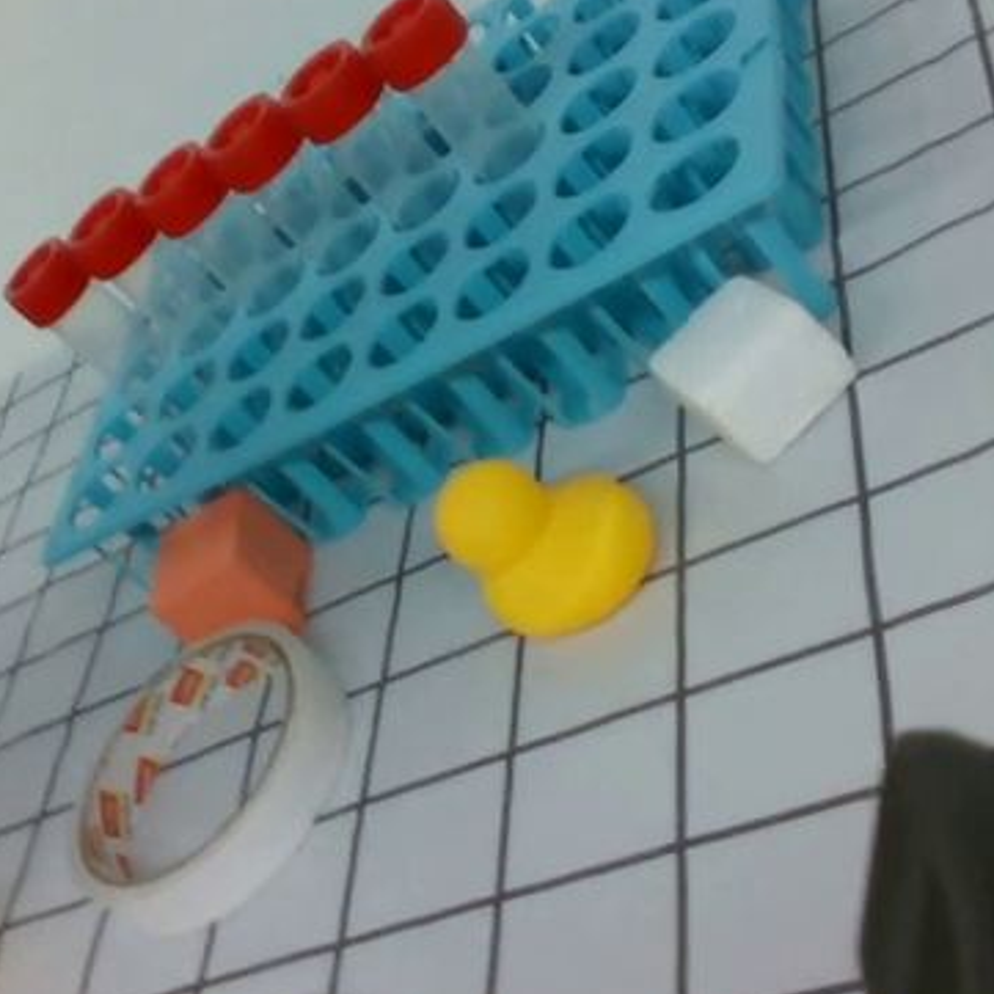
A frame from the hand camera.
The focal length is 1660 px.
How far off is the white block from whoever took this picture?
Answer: Around 40.7 cm
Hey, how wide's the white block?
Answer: Around 3.9 cm
